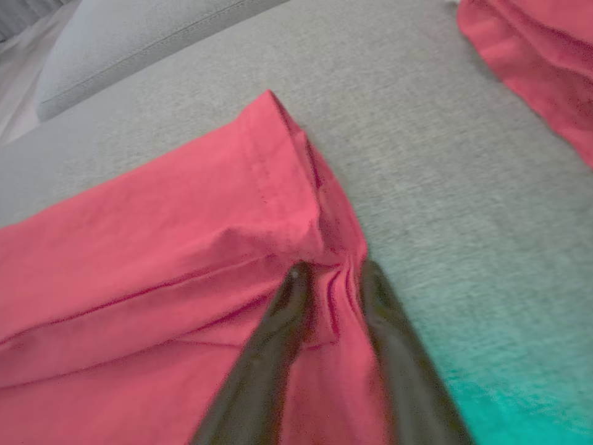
How much distance separates the camera from the grey cushion located at <490, 217> in cm?
about 9.1 centimeters
depth of pixel <301, 217>
Report lengths in cm.
about 9.8 centimeters
Depth reading at pixel <293, 267> in cm?
about 9.5 centimeters
Which sits in front relative to the camera, pixel <492, 429> or pixel <294, 208>?
pixel <492, 429>
Is pixel <133, 65> more remote from the camera than pixel <94, 428>?
yes
How far is pixel <530, 246> from me, looking through this camera in cm?
about 8.3 centimeters
